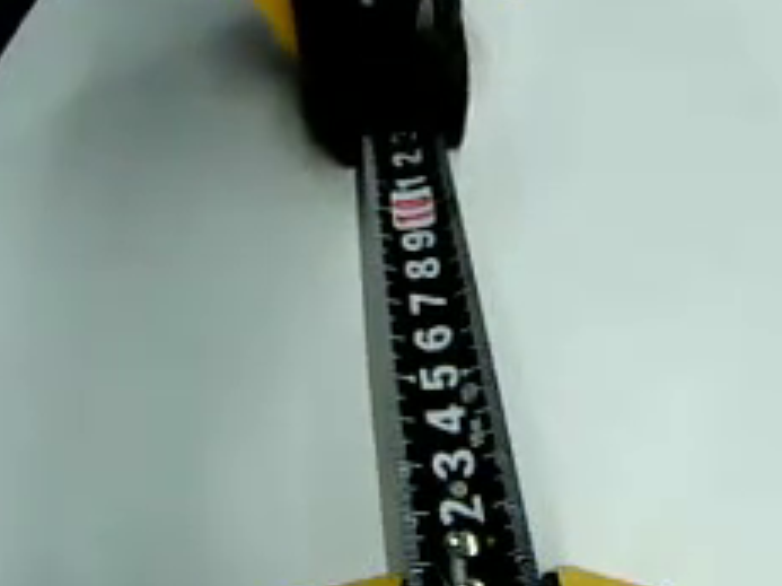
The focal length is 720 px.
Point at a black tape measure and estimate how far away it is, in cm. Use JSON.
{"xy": [465, 560], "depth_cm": 11.7}
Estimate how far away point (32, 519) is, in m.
0.140
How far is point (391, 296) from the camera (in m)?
0.164
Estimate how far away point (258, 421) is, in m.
0.157
